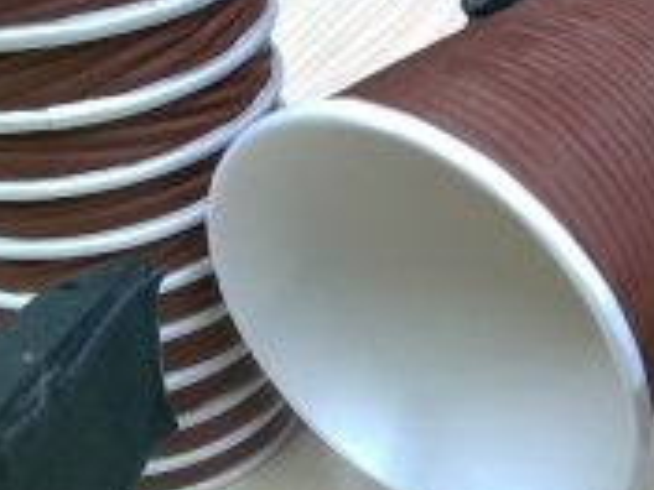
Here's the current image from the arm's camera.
Of the two, pixel (321, 358) and pixel (113, 413), the farther is pixel (321, 358).
From the viewpoint of this photo, pixel (76, 194) is 151 millimetres away.
The distance from pixel (124, 295) to pixel (68, 328) is 10 millimetres.
The estimated depth of pixel (124, 295) from the camera is 92 millimetres.
